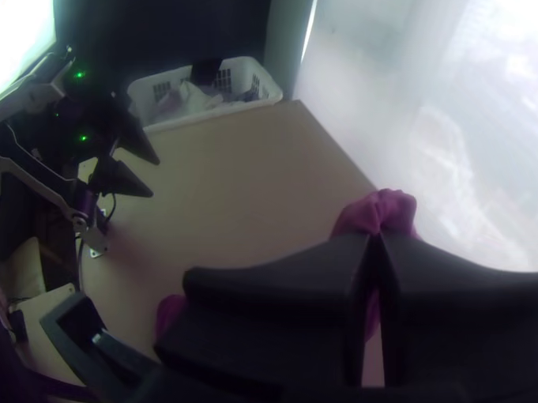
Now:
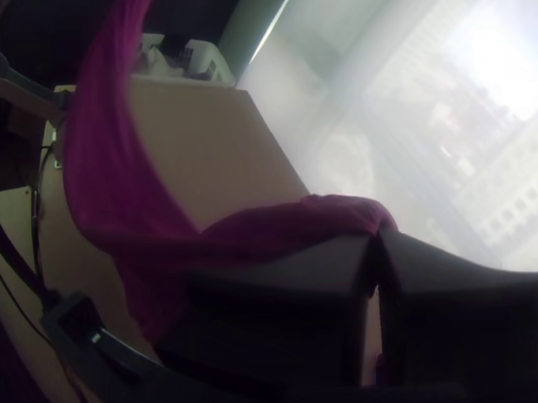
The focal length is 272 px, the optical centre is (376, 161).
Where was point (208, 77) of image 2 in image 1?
[253, 96]
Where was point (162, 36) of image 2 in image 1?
[189, 67]
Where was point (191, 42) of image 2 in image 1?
[225, 62]
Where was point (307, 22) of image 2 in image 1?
[349, 2]
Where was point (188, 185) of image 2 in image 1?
[241, 244]
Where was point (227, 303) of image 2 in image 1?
on the gripper
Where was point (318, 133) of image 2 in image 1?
[397, 129]
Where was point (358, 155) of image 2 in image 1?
[450, 150]
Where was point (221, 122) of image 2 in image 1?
[273, 149]
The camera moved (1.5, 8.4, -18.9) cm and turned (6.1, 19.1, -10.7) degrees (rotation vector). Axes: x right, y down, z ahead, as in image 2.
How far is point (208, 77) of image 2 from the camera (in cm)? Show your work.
Same point in image 1: (253, 96)
Lens distortion: too large to triangulate
Estimated depth ≈ 98.3 cm
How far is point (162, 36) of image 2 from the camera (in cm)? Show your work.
Same point in image 1: (189, 67)
Lens distortion: too large to triangulate
Estimated depth ≈ 80.9 cm
